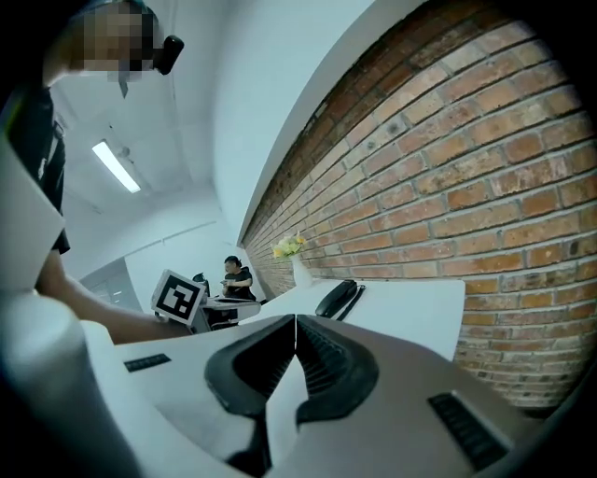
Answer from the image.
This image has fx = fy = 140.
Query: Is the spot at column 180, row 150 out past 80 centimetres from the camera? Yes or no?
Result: yes
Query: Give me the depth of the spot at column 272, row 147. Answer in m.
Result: The spot at column 272, row 147 sits about 0.528 metres away.
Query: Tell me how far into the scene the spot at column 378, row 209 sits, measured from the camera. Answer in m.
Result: 0.410 metres or so.
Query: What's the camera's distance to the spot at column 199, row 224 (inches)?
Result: Roughly 95.7 inches from the viewpoint.
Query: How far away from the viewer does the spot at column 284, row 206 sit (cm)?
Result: Maybe 87.9 centimetres.
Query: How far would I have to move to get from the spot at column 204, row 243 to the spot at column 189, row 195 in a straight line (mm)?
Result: Just about 1088 millimetres.
